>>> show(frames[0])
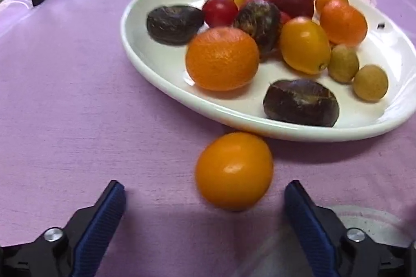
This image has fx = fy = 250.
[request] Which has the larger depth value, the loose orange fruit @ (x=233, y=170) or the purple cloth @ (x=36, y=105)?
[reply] the purple cloth
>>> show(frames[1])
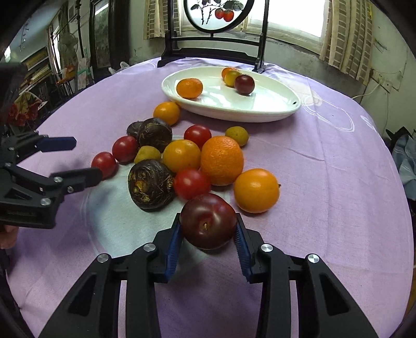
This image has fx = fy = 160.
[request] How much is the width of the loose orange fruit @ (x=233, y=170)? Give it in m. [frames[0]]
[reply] 0.035 m
